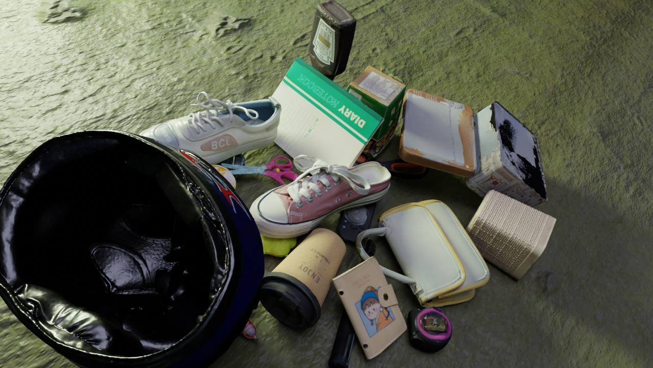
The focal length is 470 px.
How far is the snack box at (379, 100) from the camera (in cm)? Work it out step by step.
Opposite edges: (371, 65), (371, 158)
Physical size parallel to the image plane ≈ 16.6 cm
Size in the image = 158 - 65 = 93 px
Depth = focal length · physical size / size in the image = 470 · 16.6 / 93 = 83.9 cm
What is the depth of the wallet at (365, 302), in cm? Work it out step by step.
Opposite edges: (354, 266), (389, 345)
Physical size parallel to the image plane ≈ 11.8 cm
Size in the image = √((389 - 354)² + (345 - 266)²) = 86 px
Depth = focal length · physical size / size in the image = 470 · 11.8 / 86 = 64.5 cm
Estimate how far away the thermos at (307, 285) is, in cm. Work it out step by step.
Opposite edges: (325, 228), (286, 325)
Physical size parallel to the image plane ≈ 14.4 cm
Size in the image = √((325 - 286)² + (325 - 228)²) = 105 px
Depth = focal length · physical size / size in the image = 470 · 14.4 / 105 = 64.5 cm
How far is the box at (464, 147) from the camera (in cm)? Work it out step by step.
Opposite edges: (401, 134), (542, 161)
Physical size parallel to the image plane ≈ 25.5 cm
Size in the image = √((542 - 401)² + (161 - 134)²) = 144 px
Depth = focal length · physical size / size in the image = 470 · 25.5 / 144 = 83.2 cm
